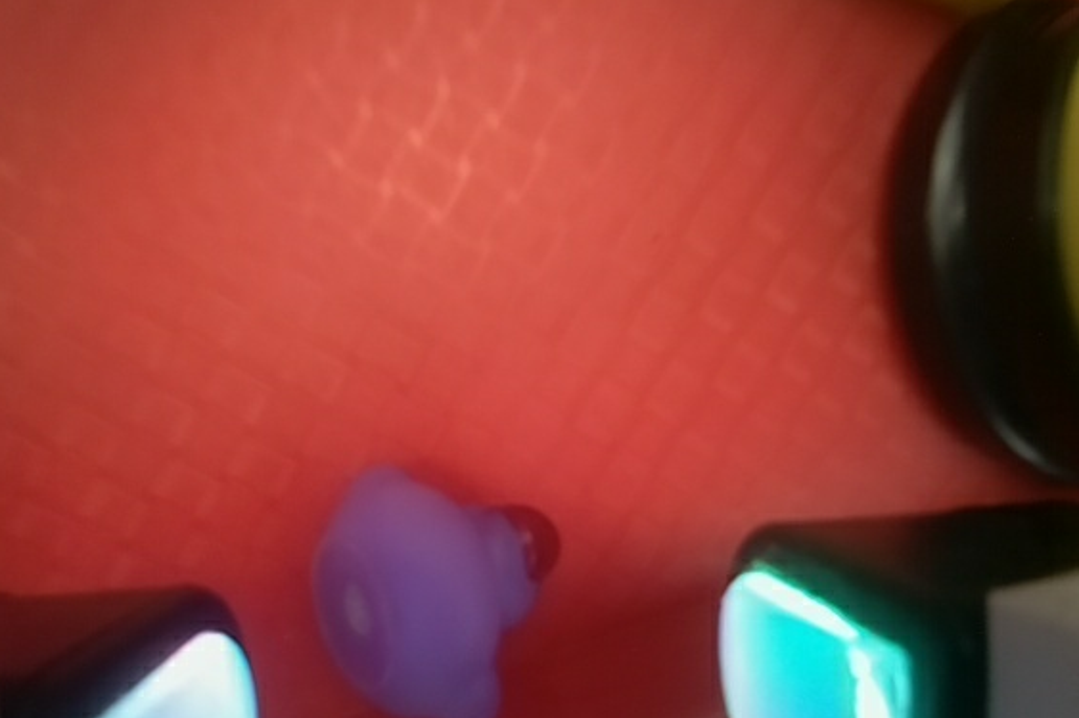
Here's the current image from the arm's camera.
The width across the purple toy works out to 2.7 cm.
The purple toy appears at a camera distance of 7.4 cm.
